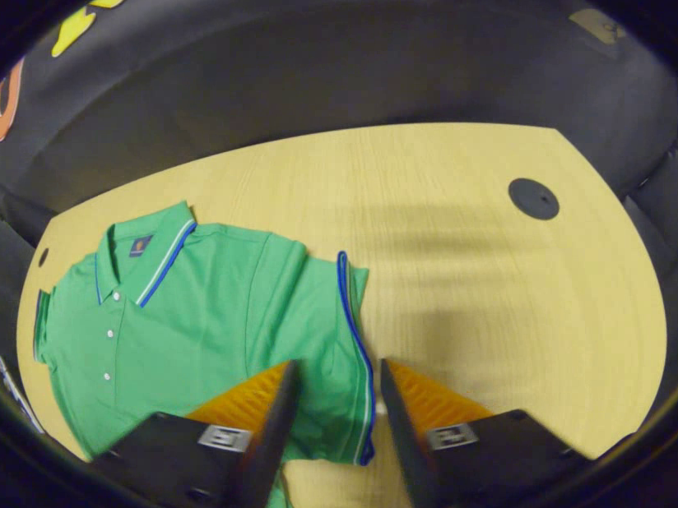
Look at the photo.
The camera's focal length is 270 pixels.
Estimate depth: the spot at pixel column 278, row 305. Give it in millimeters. 176mm
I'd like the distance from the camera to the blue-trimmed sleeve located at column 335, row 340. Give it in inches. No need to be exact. 6in
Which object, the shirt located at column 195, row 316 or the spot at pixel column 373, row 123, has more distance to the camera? the spot at pixel column 373, row 123
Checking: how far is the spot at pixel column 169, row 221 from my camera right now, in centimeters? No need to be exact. 24cm
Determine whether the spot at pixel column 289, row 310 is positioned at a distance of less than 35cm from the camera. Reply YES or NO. YES
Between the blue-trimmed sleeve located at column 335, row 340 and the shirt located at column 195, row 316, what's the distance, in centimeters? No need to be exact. 11cm
